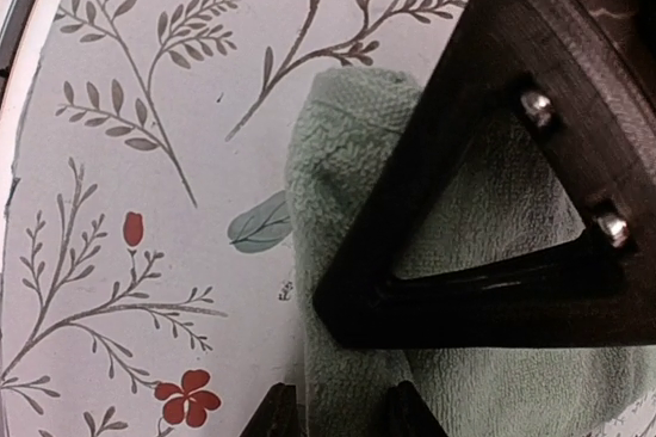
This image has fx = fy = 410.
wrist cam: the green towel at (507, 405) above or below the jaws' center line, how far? 29 millimetres down.
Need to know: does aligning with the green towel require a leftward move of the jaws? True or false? False.
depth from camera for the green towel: ~117 millimetres.
